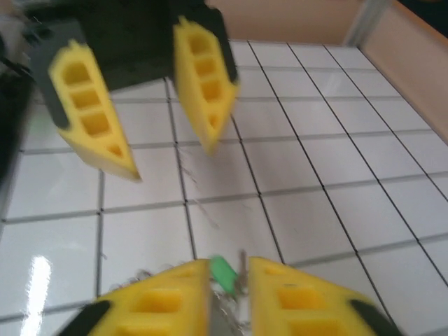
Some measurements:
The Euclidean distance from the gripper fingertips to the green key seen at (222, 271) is 21.7 centimetres.
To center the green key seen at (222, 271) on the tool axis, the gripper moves 0.4 centimetres to the left and 15.7 centimetres down.
